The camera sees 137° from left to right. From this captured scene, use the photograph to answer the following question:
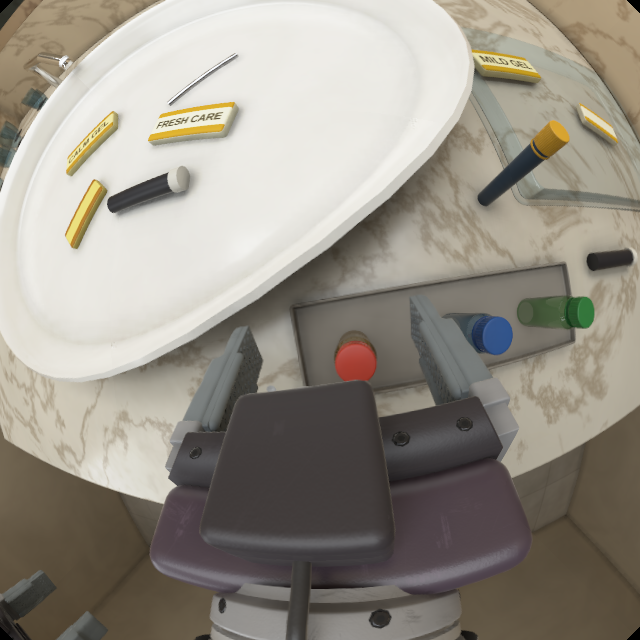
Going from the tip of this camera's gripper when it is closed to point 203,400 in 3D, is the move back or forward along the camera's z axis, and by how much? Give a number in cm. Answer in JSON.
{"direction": "back", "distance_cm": 5.4}

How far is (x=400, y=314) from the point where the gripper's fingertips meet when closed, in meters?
0.096

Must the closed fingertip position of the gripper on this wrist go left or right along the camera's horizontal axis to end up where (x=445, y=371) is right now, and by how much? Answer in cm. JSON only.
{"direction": "right", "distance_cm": 4.1}

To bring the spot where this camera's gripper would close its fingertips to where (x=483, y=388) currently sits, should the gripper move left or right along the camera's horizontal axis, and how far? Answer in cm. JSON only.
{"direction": "right", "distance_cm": 4.8}

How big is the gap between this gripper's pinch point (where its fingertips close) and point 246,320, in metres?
0.119

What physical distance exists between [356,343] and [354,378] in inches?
0.79

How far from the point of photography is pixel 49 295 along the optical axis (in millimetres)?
281

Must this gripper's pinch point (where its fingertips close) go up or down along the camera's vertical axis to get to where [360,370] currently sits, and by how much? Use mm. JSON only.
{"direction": "down", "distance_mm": 22}

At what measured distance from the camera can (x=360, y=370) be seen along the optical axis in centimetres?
14.7

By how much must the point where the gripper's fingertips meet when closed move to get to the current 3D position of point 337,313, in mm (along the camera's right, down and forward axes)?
(9, -12, 76)

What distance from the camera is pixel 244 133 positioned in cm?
23.4

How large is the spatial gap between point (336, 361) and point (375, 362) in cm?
2.2

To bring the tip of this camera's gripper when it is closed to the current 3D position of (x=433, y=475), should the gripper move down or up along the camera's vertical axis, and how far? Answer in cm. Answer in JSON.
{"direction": "down", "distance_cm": 3.0}

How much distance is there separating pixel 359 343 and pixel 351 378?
0.021m

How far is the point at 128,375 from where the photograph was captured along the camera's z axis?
27.0cm

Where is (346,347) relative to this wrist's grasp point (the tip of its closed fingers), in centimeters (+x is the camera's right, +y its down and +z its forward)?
(0.8, 0.9, -1.0)

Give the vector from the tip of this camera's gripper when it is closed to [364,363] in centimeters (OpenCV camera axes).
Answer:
(1.8, 1.8, -1.1)

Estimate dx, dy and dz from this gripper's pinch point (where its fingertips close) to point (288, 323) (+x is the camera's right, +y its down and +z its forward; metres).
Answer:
(-0.036, -0.003, 0.086)

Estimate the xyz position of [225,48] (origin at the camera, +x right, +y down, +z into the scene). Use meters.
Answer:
(-0.144, -0.413, 0.236)

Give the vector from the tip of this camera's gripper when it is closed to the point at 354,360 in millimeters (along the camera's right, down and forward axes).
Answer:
(13, 16, -10)
